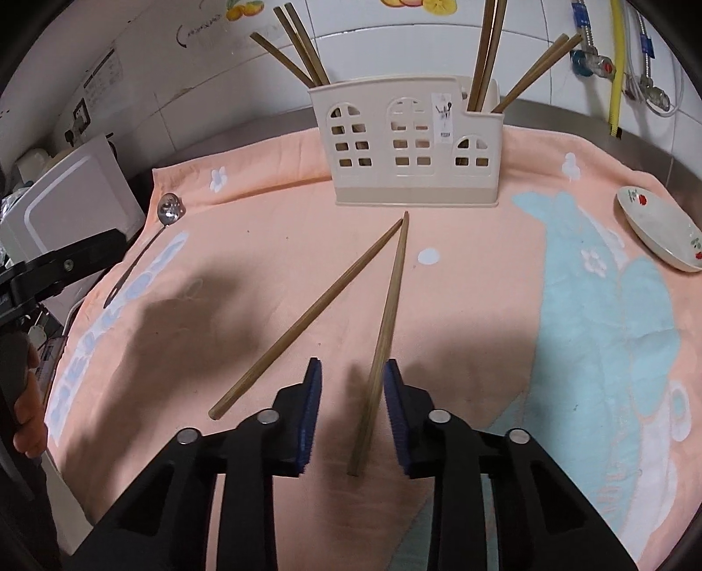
Which is at a greater distance from the camera, the spot at pixel (309, 351) or the spot at pixel (219, 190)?
Answer: The spot at pixel (219, 190)
depth from camera for the spot at pixel (537, 128)
Answer: 24.8 cm
How far away does the spot at pixel (439, 336) sit from the point where this was shot?
Answer: 16.6 cm
Looking at this photo, is the spot at pixel (373, 507) or the spot at pixel (182, 210) farther from where the picture was taken?
Answer: The spot at pixel (182, 210)
What distance is there between the spot at pixel (439, 336) and the spot at pixel (219, 190)?
Answer: 41.6 cm
What distance is there between the spot at pixel (373, 507) and the spot at pixel (562, 347)?
Answer: 15.2 cm
Tell me how far into the scene the spot at pixel (562, 347) sits, measured from the camera.
Answer: 13.8 cm
what is distance between the spot at pixel (537, 128) and the spot at pixel (309, 351)
Answer: 39.8 cm
